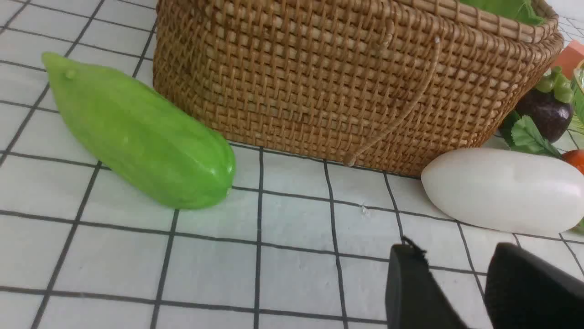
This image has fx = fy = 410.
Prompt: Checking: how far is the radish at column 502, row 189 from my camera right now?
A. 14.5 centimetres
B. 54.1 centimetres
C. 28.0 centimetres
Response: C

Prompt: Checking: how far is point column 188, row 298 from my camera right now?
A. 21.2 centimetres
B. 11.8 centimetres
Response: A

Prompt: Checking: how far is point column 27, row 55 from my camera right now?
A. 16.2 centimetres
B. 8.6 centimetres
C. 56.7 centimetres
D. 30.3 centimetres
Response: D

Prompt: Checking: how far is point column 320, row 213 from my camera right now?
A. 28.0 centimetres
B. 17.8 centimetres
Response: A

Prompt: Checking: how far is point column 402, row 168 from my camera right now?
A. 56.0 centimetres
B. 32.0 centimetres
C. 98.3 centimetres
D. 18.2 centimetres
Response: B

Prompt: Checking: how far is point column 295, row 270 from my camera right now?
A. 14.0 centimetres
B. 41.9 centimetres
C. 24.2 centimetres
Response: C

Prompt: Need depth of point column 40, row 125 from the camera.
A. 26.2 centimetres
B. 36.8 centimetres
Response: A

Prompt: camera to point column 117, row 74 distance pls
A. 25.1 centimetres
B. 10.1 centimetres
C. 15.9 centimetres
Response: A

